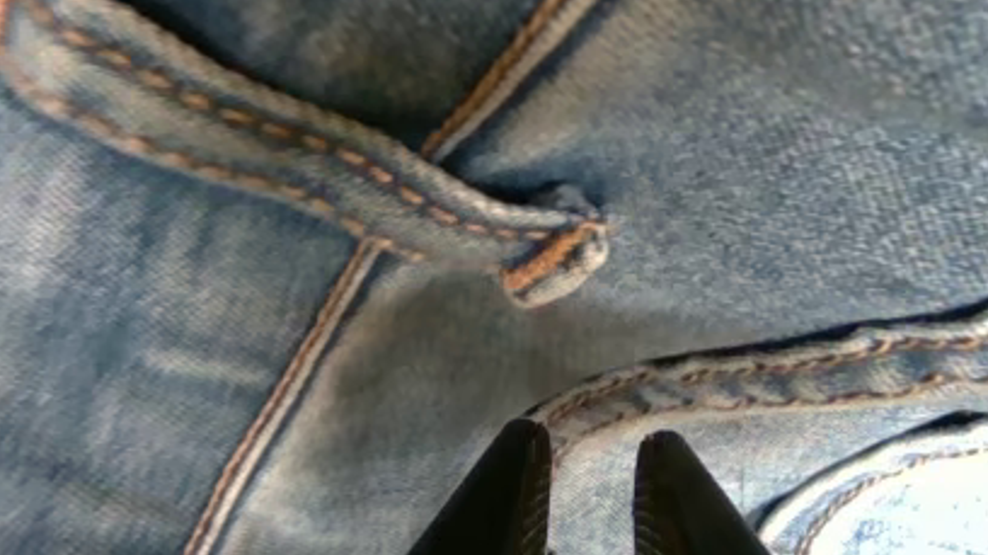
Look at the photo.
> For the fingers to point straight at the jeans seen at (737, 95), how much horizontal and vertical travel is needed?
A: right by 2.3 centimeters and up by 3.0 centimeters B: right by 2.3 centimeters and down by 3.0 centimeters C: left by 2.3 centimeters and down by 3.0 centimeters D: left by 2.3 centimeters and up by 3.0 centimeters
A
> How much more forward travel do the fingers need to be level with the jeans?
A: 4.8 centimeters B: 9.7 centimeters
A
